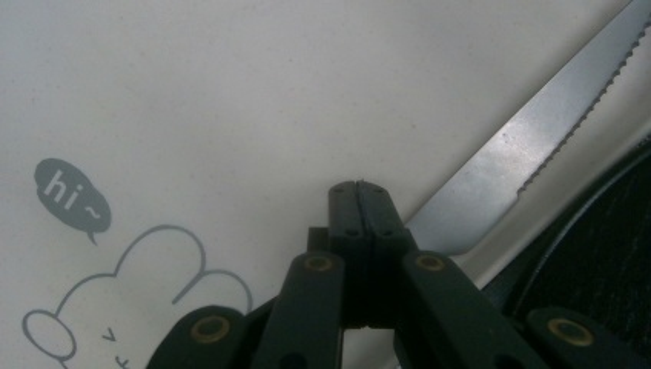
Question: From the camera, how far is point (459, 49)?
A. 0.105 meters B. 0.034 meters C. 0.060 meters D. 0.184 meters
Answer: A. 0.105 meters

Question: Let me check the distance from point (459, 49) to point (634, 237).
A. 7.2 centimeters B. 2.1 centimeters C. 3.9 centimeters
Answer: A. 7.2 centimeters

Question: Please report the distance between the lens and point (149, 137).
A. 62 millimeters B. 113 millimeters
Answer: B. 113 millimeters

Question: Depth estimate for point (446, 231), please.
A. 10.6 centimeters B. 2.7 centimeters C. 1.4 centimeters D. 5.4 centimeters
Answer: A. 10.6 centimeters

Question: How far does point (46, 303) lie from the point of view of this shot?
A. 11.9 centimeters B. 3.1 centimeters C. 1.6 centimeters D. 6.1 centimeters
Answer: A. 11.9 centimeters

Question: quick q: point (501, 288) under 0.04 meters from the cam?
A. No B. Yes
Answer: A. No

